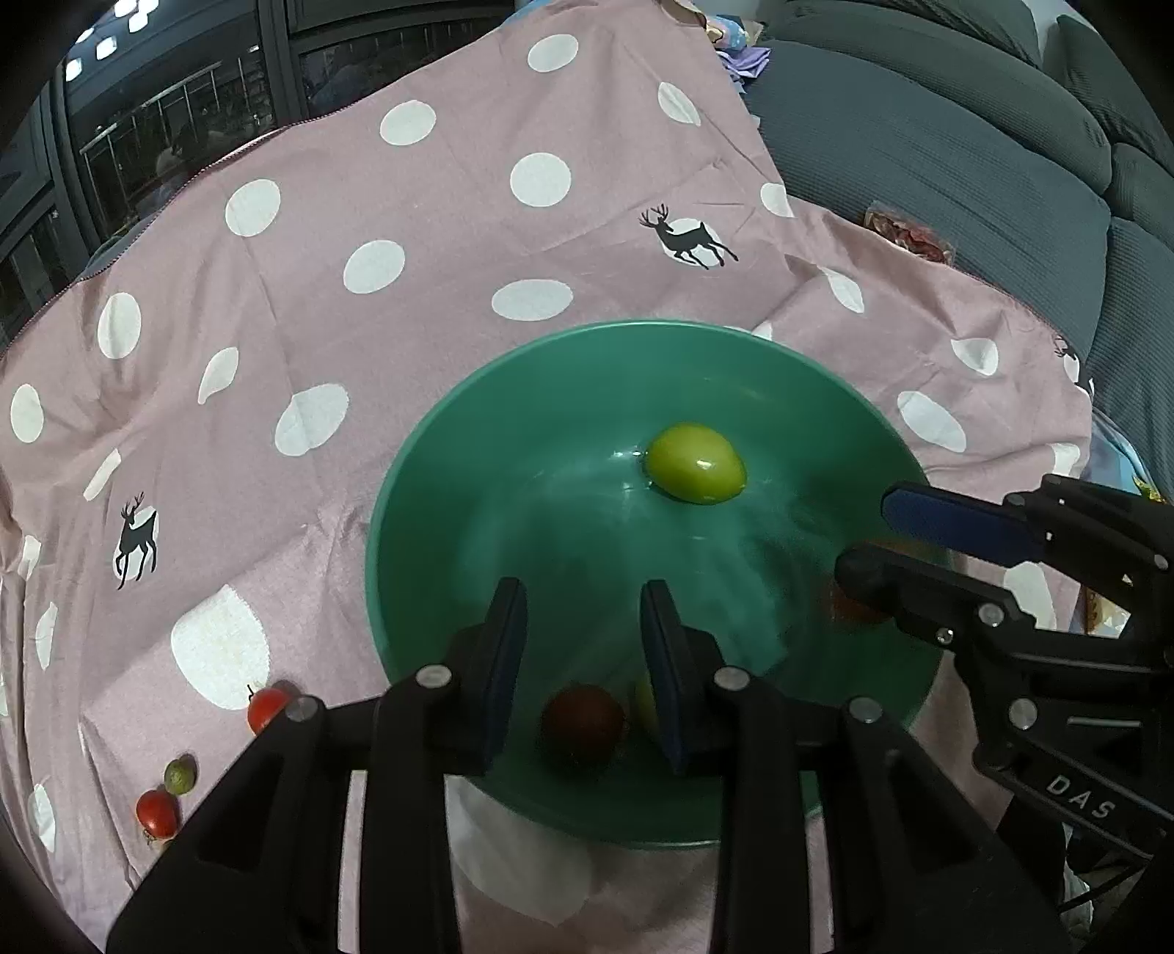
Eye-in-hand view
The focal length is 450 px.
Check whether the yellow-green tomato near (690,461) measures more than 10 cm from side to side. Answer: no
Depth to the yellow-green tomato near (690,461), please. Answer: I'd estimate 21 cm.
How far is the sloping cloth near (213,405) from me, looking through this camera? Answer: 31 cm from the camera.
